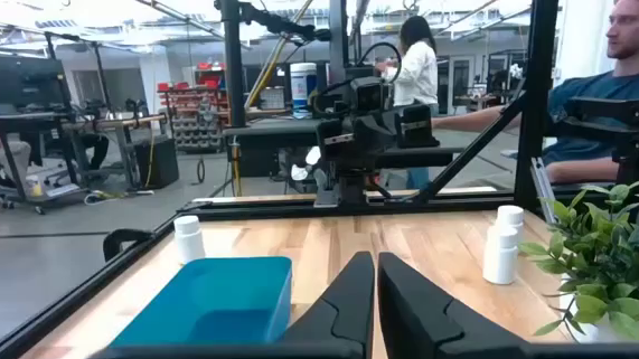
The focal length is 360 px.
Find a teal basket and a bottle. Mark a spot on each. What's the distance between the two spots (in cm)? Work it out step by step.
Teal basket: at (223, 302), depth ≈ 46.3 cm
Bottle: at (501, 238), depth ≈ 48.6 cm
Difference in the image plane ≈ 37.5 cm
Depth difference = 48.6 - 46.3 = 2.3 cm
Total distance = sqrt(difference in the image plane^2 + depth difference^2) = sqrt(37.5^2 + 2.3^2) = 37.6 cm
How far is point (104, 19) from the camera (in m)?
4.09
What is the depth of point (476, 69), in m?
4.05
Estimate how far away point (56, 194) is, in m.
3.37
